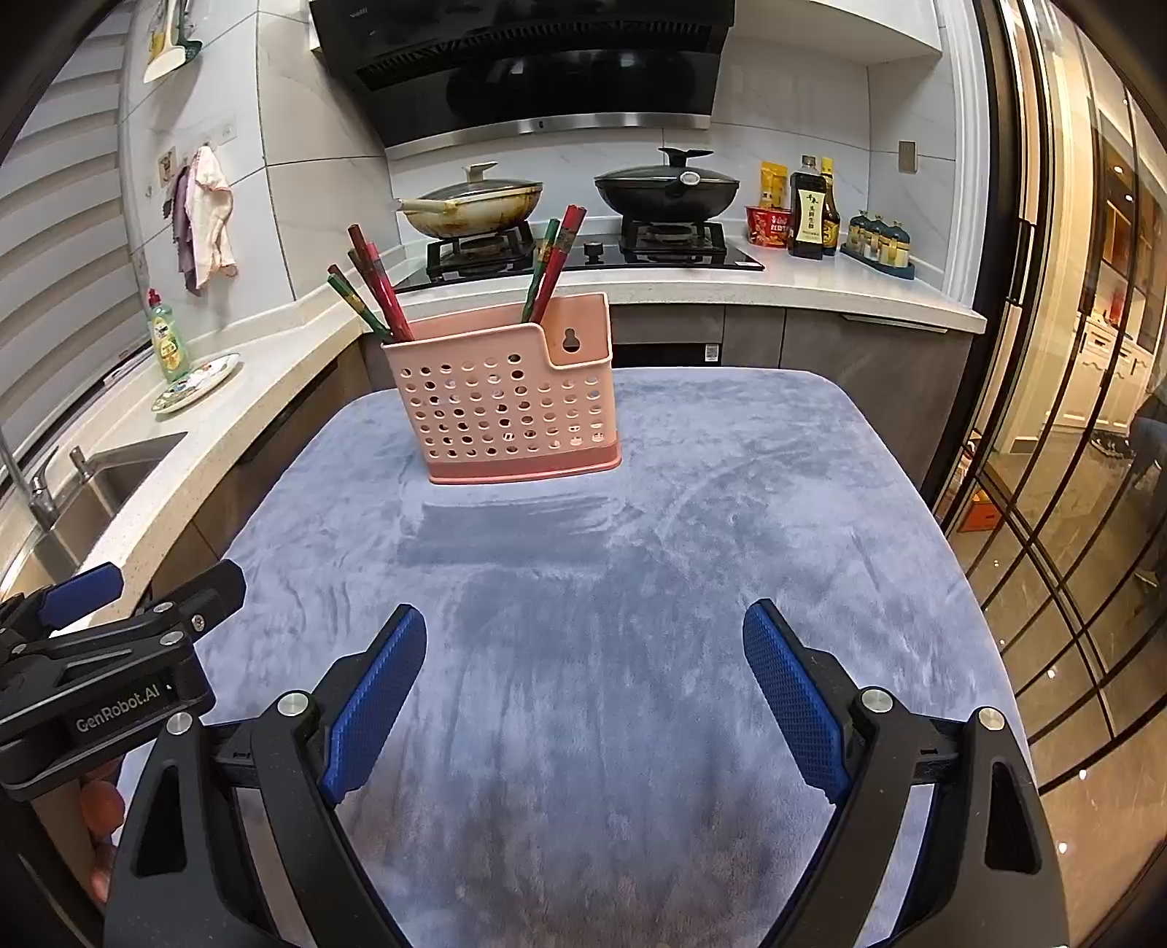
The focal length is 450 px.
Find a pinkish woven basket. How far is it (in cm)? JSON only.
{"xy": [500, 396], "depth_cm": 35.5}
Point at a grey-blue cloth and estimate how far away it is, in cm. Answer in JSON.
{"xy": [585, 771], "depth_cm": 20.9}
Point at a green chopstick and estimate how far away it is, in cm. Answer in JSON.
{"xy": [553, 225], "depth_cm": 32.1}
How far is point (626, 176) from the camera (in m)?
0.752
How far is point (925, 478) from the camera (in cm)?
97.4
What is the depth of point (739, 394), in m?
0.494
